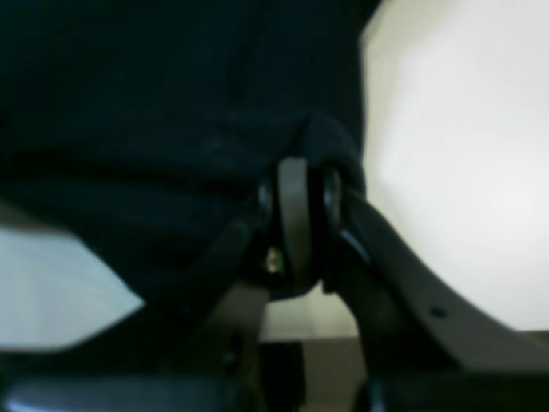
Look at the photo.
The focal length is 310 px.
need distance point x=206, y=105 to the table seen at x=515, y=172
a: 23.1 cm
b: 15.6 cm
b: 15.6 cm
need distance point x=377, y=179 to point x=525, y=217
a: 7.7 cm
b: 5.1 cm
a: 7.7 cm
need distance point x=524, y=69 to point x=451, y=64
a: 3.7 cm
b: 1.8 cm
a: 3.7 cm
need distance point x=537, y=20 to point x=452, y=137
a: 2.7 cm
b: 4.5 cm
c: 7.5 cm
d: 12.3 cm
c: 7.5 cm
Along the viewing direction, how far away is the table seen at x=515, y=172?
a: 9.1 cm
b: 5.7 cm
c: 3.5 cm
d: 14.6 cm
d: 14.6 cm
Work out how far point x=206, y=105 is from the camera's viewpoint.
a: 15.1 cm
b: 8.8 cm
a: 15.1 cm
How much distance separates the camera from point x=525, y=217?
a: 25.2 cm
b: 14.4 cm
b: 14.4 cm
